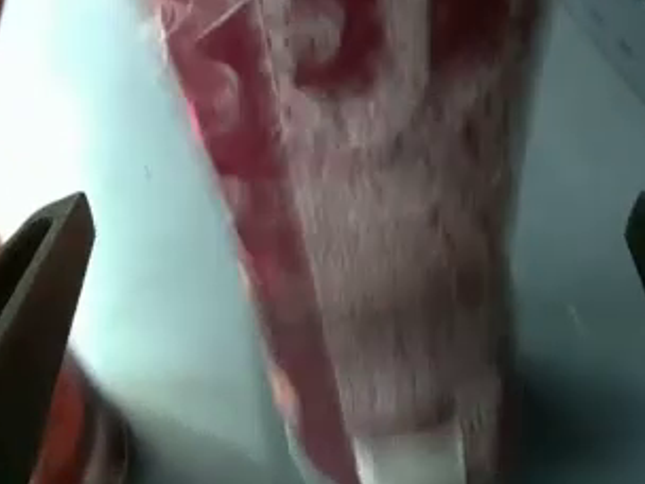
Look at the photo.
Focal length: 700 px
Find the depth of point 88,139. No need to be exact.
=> Approx. 0.31 meters.
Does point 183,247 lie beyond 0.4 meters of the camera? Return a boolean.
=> False
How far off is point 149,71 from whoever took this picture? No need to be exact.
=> Approx. 0.34 meters.
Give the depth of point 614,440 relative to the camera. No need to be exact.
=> Approx. 0.19 meters.
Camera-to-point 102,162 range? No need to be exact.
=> Approx. 0.30 meters.
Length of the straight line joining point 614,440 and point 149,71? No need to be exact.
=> Approx. 0.26 meters.
